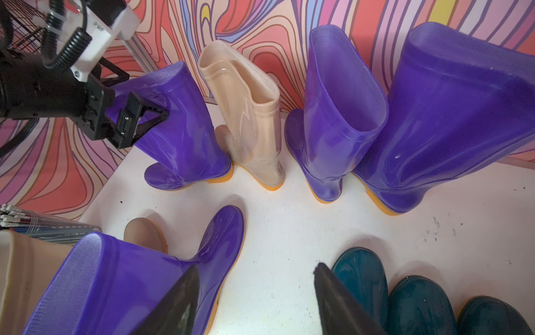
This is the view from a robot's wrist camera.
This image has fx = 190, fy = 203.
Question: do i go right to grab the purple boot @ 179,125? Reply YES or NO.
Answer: NO.

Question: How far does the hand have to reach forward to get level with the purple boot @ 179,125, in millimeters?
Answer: Approximately 248 mm.

